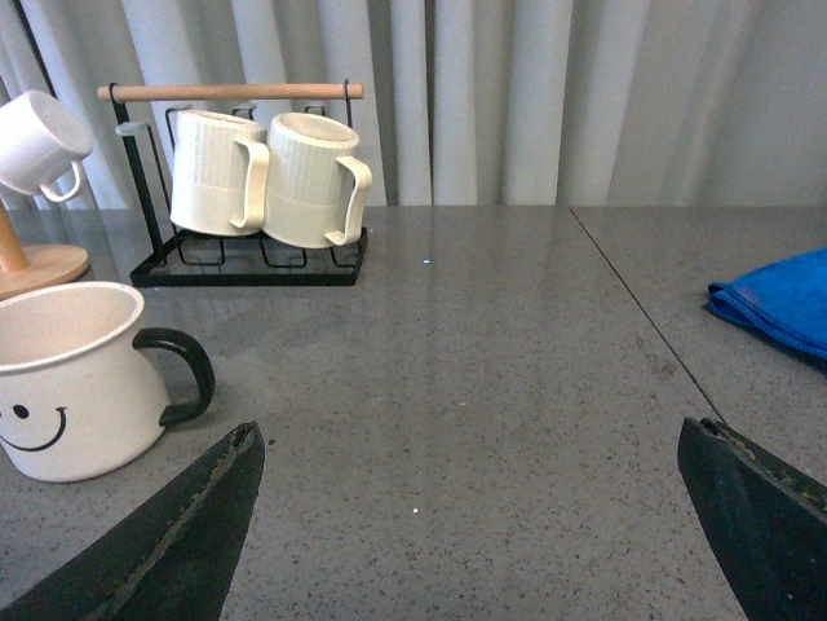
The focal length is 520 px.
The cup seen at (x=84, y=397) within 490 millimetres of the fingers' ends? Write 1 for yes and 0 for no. 1
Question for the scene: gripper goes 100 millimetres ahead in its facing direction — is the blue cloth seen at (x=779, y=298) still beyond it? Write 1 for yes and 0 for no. 1
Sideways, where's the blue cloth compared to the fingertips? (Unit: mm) Right: 298 millimetres.
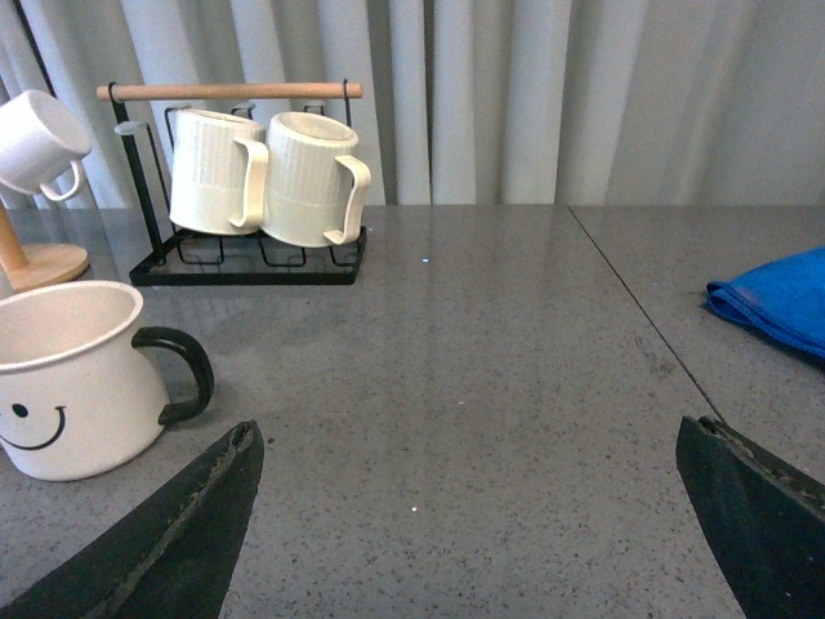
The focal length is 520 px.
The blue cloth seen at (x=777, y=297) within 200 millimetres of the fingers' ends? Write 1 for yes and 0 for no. 0
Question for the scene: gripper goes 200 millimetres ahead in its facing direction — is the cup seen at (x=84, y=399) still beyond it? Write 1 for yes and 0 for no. 0
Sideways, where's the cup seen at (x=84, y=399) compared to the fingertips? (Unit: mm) Left: 181 millimetres.
